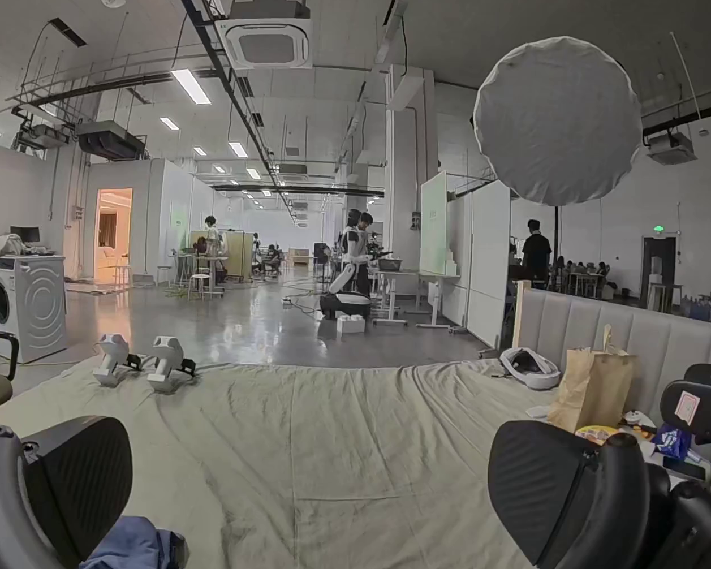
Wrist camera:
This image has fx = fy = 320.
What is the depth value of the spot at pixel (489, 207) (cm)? Maybe 330.8cm.
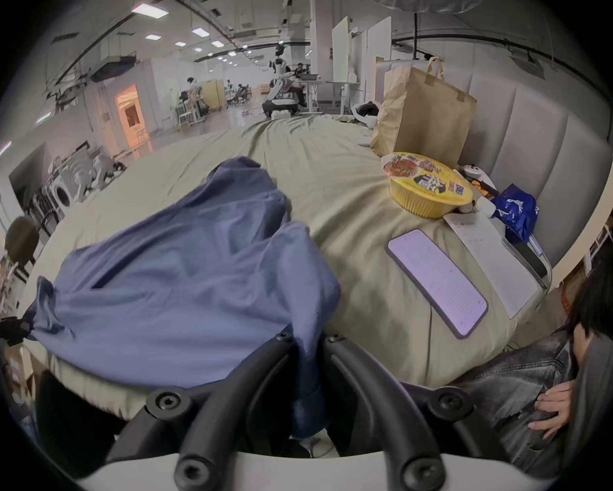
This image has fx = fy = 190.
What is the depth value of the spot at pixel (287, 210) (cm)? Maybe 29.3cm.
